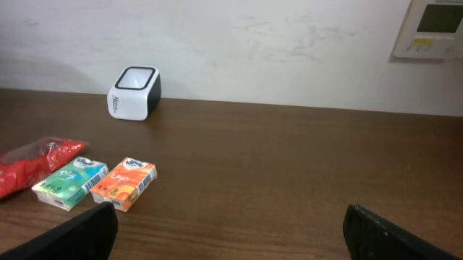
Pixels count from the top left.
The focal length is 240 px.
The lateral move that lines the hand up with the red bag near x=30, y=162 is 11.5 inches left.
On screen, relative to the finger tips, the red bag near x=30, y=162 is higher.
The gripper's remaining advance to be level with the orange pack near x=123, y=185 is 6.8 inches.
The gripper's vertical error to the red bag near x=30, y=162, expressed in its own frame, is 4.5 inches down.
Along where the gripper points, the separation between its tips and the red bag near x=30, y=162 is 8.4 inches.
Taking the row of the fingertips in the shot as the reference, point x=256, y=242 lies below it.
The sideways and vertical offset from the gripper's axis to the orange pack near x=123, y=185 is 5.4 inches left and 4.7 inches down.
